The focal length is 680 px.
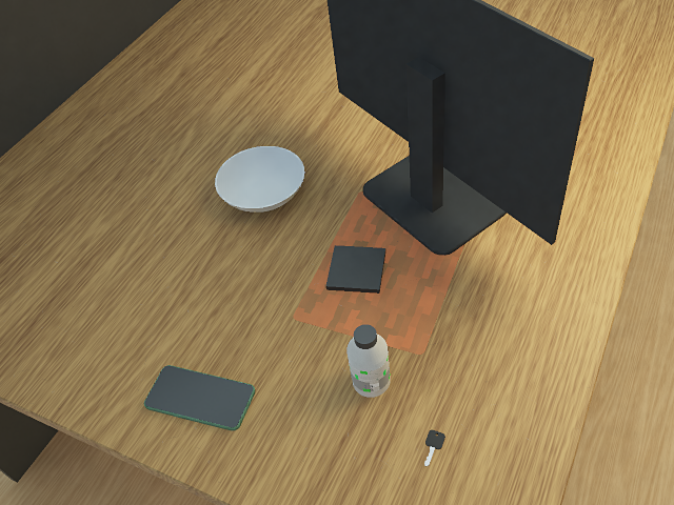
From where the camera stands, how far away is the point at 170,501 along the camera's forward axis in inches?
63.38

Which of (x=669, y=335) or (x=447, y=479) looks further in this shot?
(x=669, y=335)

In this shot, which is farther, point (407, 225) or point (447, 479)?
point (407, 225)

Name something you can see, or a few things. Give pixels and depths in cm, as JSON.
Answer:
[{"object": "bowl", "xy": [260, 178], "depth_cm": 125.4}, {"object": "monitor", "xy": [463, 113], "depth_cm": 96.6}, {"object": "bottle", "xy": [369, 362], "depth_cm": 88.3}, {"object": "tile", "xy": [356, 269], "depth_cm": 108.5}]

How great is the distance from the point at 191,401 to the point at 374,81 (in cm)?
58.1

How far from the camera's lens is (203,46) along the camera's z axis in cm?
156.2

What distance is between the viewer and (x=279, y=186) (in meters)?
1.24

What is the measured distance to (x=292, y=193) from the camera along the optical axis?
1165 millimetres

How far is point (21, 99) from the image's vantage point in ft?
4.53

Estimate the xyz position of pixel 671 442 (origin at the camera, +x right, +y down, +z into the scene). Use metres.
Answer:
(0.787, 0.448, 1.556)

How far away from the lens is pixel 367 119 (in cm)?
133.9

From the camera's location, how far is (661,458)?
1.53 meters

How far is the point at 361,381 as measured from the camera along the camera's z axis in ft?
3.01

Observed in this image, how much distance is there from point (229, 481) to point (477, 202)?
0.60 m

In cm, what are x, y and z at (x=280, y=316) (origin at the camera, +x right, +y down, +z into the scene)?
(-8.7, 9.8, 105.5)

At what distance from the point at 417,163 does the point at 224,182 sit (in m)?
0.35

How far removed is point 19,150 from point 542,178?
1.03m

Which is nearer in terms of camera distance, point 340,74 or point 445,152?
point 445,152
